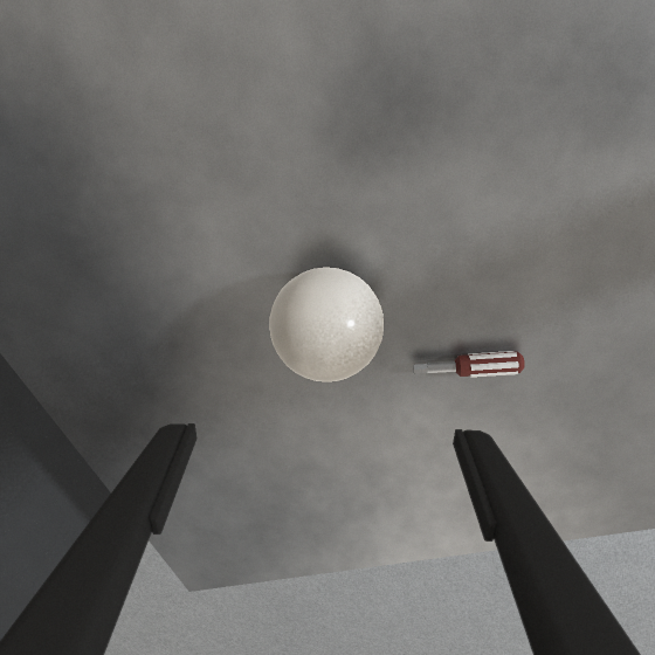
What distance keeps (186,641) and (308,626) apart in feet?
1.60

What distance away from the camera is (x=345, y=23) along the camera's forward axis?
10.28 inches

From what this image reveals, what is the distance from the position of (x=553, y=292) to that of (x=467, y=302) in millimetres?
57

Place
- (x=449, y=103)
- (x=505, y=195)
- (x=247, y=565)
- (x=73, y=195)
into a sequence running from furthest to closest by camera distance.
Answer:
(x=247, y=565) → (x=73, y=195) → (x=505, y=195) → (x=449, y=103)

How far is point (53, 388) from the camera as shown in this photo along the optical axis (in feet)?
1.35

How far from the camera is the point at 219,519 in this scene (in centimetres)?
47.8

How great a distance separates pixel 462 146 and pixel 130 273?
9.49 inches

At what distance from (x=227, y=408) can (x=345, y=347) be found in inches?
6.53

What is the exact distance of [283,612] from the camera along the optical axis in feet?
5.31

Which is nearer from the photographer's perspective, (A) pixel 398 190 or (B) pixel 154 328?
(A) pixel 398 190

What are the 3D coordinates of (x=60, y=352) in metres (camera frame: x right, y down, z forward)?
(-0.217, 0.020, 0.392)

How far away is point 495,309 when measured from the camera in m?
0.34

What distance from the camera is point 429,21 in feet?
0.84

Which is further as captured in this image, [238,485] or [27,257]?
[238,485]

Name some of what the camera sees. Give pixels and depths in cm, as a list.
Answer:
- ball [326,324]: 27.6 cm
- screwdriver [477,365]: 34.2 cm

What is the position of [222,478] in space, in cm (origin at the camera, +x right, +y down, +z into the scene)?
(-9.7, 14.0, 44.8)

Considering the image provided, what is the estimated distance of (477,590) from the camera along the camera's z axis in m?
1.46

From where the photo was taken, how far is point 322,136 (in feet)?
0.95
